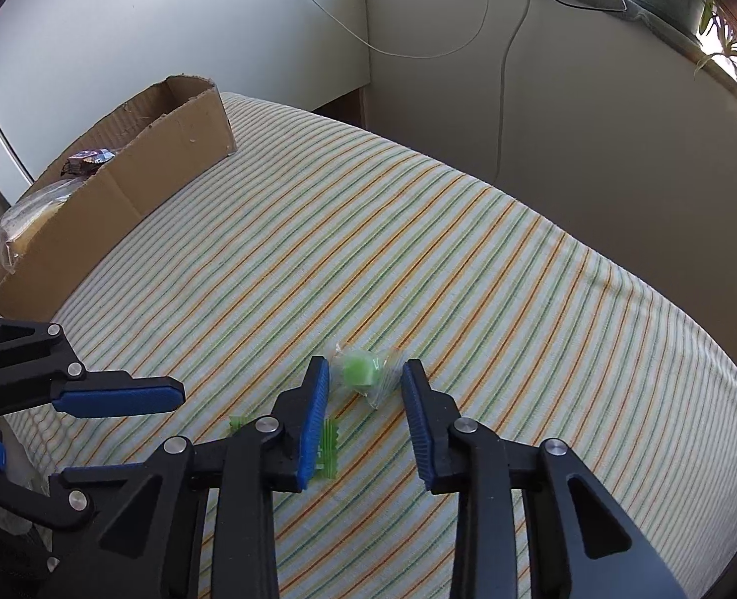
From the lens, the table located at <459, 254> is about 6 inches away.
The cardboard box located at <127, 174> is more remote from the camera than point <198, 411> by 1 inch.
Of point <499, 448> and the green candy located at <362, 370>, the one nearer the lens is point <499, 448>.
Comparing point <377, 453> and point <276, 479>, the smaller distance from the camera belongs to point <276, 479>.
